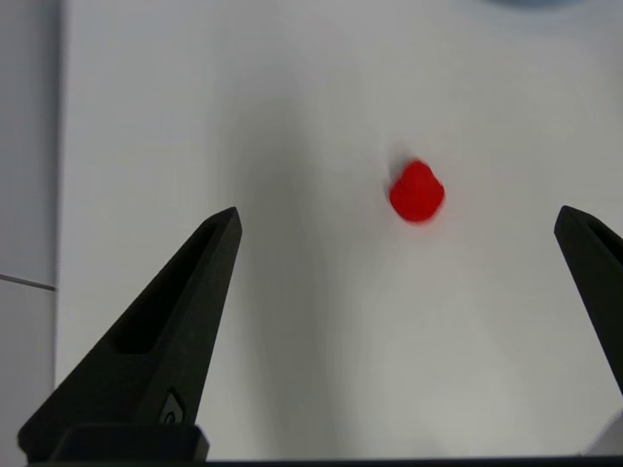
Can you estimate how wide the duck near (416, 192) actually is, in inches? Something like 1.7 inches.
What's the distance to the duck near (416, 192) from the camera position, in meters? 0.339 meters, roughly.
